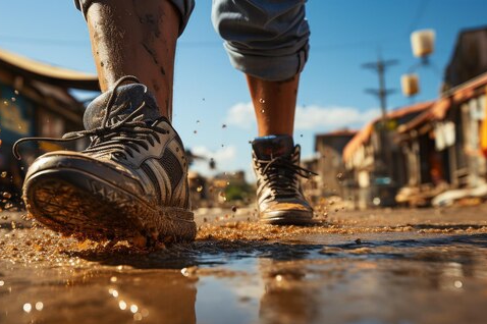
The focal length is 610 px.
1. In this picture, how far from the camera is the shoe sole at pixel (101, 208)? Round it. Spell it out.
twenty-four inches
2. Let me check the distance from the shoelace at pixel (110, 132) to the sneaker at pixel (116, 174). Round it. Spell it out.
three inches
